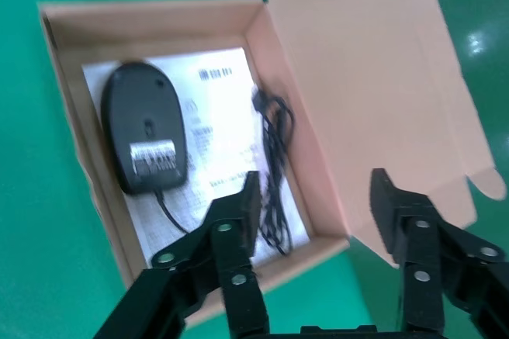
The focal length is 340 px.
Prompt: Is the breadth of the mouse smaller than 0.1 m?
Response: Yes

Prompt: Estimate how far from the lens the mouse is.
Response: 0.263 m

Prompt: how long is the mouse actually, not in the image
Response: 0.104 m

